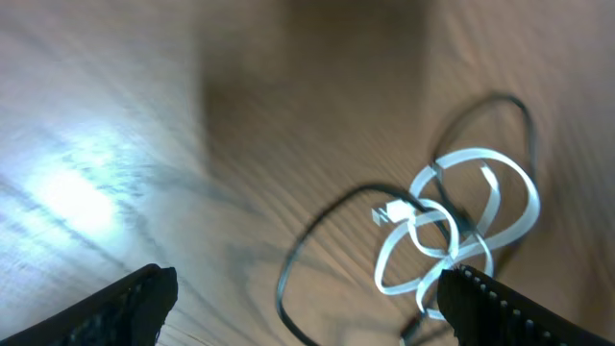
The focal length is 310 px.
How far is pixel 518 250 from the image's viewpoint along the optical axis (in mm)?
319

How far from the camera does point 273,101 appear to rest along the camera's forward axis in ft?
0.651

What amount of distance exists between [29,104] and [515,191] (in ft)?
1.214

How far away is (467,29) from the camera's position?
23.3 cm

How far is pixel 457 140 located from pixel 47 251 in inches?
11.50

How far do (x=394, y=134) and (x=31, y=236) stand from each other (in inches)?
9.31

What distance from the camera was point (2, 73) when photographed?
0.151 meters

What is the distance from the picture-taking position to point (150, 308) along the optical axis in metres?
0.086

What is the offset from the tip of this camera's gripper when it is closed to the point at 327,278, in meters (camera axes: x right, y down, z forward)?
(0.015, 0.049, 0.151)

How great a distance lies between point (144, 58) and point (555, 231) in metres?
0.410

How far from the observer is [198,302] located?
0.704 feet

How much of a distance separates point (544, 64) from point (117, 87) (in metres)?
0.327

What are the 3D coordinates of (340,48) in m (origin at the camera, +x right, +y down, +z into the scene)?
(0.020, -0.082, 0.204)

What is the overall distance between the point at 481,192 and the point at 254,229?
0.206 metres

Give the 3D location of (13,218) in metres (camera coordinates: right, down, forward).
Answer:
(-0.160, 0.024, 0.167)

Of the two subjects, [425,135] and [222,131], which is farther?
[425,135]

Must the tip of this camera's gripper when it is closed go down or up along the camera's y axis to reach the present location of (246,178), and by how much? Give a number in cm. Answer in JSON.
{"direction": "up", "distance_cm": 3.1}

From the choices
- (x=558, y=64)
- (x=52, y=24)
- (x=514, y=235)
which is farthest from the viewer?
(x=514, y=235)

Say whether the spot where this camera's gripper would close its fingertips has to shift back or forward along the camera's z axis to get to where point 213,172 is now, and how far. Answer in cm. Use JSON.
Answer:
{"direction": "forward", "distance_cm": 10.1}

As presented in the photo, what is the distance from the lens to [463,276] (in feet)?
0.292

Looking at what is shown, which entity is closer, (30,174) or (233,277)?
(30,174)

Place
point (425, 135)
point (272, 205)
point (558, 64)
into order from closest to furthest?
point (272, 205) < point (425, 135) < point (558, 64)

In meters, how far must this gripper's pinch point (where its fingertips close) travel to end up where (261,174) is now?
0.121

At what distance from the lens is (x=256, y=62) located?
189mm

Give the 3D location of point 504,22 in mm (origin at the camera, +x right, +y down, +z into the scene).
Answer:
(154, -119, 244)

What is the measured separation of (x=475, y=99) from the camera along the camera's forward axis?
0.252 meters

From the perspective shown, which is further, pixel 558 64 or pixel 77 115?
pixel 558 64
